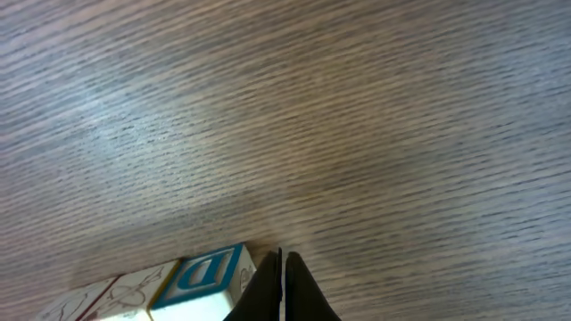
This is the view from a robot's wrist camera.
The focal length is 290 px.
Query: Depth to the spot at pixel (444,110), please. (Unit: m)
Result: It's roughly 0.102 meters from the lens.
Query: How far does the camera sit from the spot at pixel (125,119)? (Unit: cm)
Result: 11.1 centimeters or so.
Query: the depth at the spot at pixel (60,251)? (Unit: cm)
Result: Estimated at 12.9 centimeters.
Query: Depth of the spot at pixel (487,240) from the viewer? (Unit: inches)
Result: It's about 4.5 inches away.
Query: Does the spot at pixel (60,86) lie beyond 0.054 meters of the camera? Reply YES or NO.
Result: YES
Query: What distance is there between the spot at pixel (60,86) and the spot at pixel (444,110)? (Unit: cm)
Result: Roughly 14.3 centimeters in a straight line.
